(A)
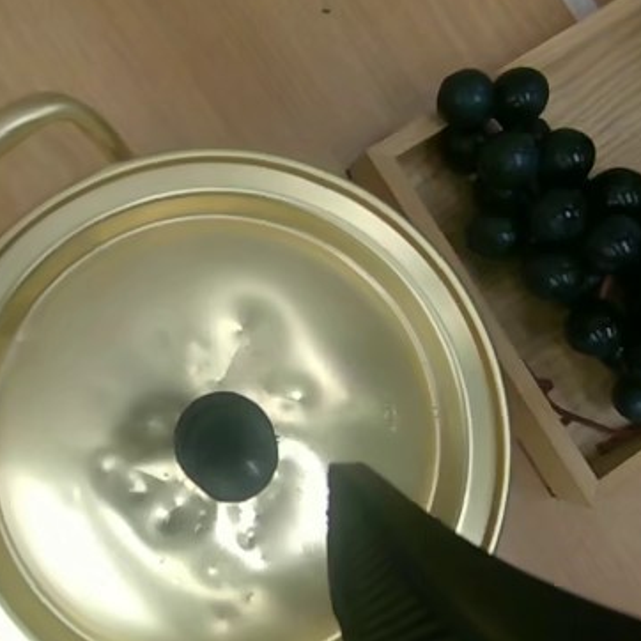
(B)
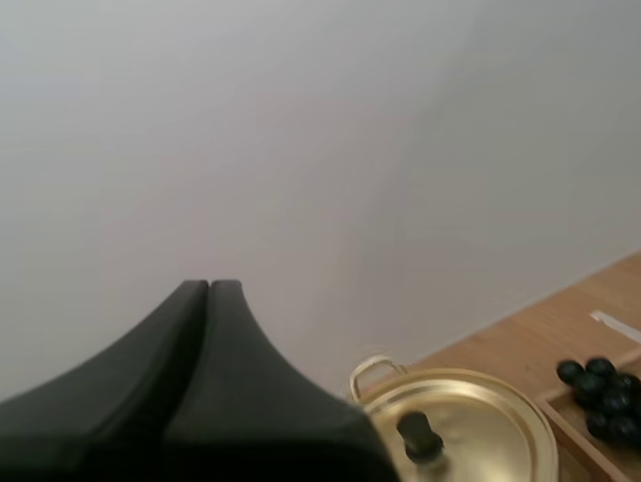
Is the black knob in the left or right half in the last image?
right
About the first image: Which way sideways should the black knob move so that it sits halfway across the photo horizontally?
right
